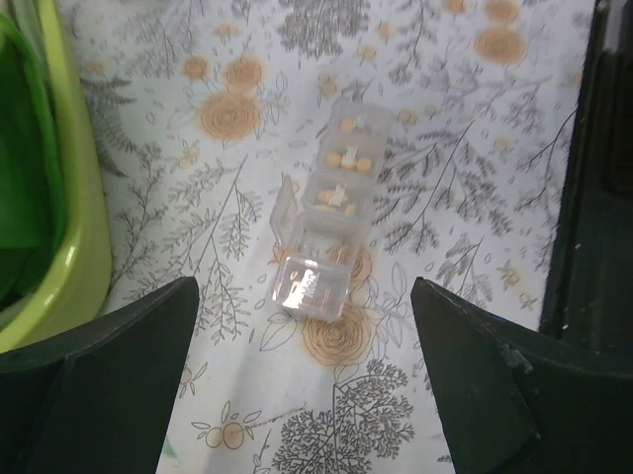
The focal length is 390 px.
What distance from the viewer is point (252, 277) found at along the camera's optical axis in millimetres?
235

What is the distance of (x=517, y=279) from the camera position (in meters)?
0.231

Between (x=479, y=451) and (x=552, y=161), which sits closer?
(x=479, y=451)

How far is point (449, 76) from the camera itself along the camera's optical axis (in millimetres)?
292

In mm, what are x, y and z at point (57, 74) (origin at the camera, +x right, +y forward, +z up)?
(-126, 192, 84)

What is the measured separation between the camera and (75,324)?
18.4cm

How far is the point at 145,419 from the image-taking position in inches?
4.04

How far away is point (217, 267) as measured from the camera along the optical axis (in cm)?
23.8

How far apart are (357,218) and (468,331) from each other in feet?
0.490

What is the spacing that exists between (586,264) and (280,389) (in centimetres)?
20.0

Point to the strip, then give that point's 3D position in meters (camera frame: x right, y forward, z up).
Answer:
(321, 232), at (0.008, 0.245, 0.005)

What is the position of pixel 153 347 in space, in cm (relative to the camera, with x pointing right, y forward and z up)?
(-4.3, 10.7, -3.0)

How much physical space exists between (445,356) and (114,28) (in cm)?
35.6

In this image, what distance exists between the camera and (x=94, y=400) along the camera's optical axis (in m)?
0.078

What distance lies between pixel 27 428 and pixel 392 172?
0.237 metres

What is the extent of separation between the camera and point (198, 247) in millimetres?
243

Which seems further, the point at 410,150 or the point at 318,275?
the point at 410,150

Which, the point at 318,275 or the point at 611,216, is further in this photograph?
the point at 611,216
